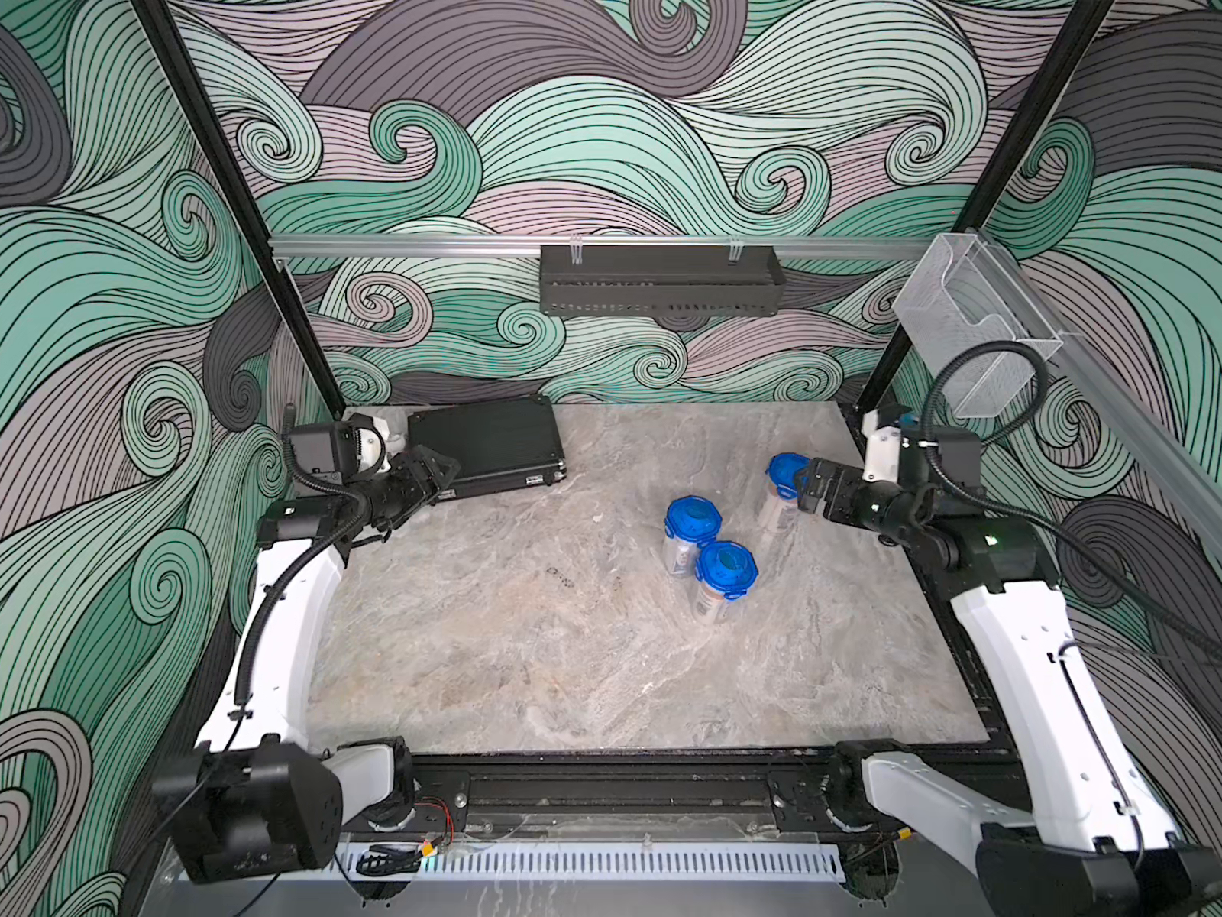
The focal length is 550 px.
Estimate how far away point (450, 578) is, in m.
0.975
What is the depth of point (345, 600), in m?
0.943
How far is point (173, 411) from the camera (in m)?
0.775
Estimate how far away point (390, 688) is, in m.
0.845
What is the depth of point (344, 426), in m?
0.607
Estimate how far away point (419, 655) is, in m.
0.885
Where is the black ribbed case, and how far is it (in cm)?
(506, 444), 113.4 cm
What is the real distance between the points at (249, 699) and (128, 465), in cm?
46.4
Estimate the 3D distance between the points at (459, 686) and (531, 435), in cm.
47.8
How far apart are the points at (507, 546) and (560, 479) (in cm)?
16.8
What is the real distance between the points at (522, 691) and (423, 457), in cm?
40.7
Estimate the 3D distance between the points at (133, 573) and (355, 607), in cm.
31.5
